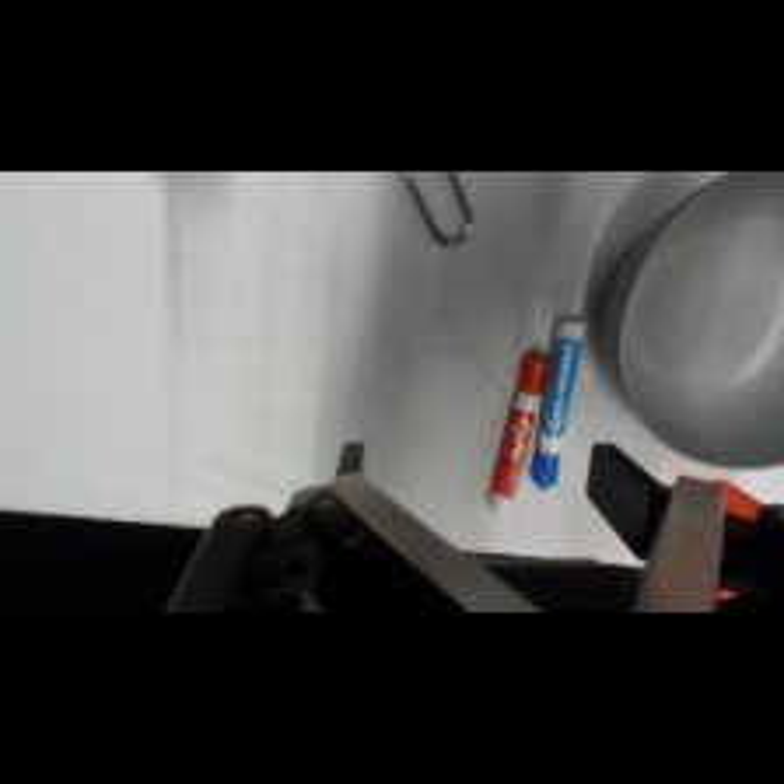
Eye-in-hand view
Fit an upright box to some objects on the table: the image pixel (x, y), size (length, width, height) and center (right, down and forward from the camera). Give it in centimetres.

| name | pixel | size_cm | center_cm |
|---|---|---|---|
| blue marker | [568, 334] | [11.8, 2.0, 2.2] | [11.5, 1.0, 29.9] |
| red marker | [533, 379] | [12.3, 2.0, 1.5] | [9.1, 3.1, 30.8] |

